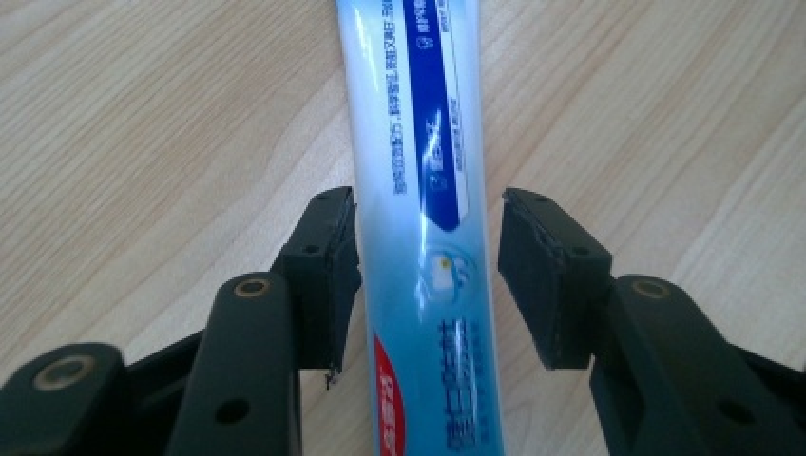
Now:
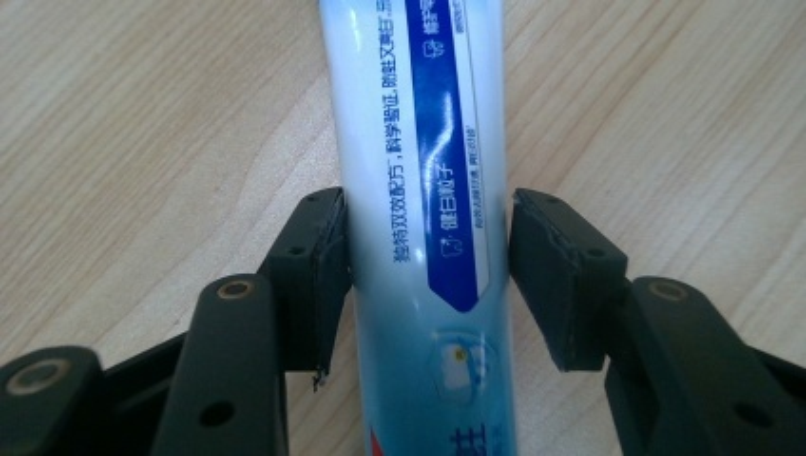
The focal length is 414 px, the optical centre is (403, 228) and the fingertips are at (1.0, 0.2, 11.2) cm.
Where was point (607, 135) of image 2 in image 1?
[566, 119]
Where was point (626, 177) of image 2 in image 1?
[583, 152]
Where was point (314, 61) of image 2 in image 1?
[332, 60]
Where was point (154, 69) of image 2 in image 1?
[204, 65]
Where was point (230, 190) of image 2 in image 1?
[259, 160]
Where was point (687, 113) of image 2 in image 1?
[630, 102]
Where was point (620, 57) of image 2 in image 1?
[575, 59]
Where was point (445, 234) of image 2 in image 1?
[433, 173]
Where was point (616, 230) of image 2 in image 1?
[574, 198]
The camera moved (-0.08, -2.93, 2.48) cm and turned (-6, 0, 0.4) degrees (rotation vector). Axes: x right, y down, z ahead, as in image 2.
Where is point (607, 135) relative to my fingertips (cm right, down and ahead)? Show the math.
Match in image 1: (566, 119)
Lens distortion: small
With the camera's turn undone = (566, 119) rotated by (6, 0, -0.4) degrees = (571, 70)
Parallax in y = 70 - 135 = -65 px
Pixels from centre = 70 - 228 = -158 px
Depth = (focal length × move down - pixels from centre × move ahead) / parallax = (414 × (-2.93) - (-158) × 2.48) / (-65) = (-1213.02 - (-391.84)) / (-65) = -821.18 / (-65) = 12.6 cm
Right of the camera = (x - centre x) × depth / focal length = (607 - 403) × 12.6 / 414 = 6.2 cm
Down from the camera = (y - centre y) × depth / focal length = (135 - 228) × 12.6 / 414 = -2.8 cm
From the fingertips = (right, down, depth) - fingertips = (6.2, -2.8, 12.6) - (1.0, 0.2, 11.2) = (5.2, -3.0, 1.4) cm
Between the fingers? no
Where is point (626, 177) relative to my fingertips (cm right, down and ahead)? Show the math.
Match in image 1: (583, 152)
Lens distortion: small
With the camera's turn undone = (583, 152) rotated by (6, 0, -0.4) degrees = (587, 105)
Parallax in y = 105 - 177 = -72 px
Pixels from centre = 105 - 228 = -123 px
Depth = (focal length × move down - pixels from centre × move ahead) / parallax = (414 × (-2.93) - (-123) × 2.48) / (-72) = (-1213.02 - (-305.04)) / (-72) = -907.98 / (-72) = 12.6 cm
Right of the camera = (x - centre x) × depth / focal length = (626 - 403) × 12.6 / 414 = 6.8 cm
Down from the camera = (y - centre y) × depth / focal length = (177 - 228) × 12.6 / 414 = -1.6 cm
From the fingertips = (right, down, depth) - fingertips = (6.8, -1.6, 12.6) - (1.0, 0.2, 11.2) = (5.8, -1.8, 1.4) cm
Between the fingers? no
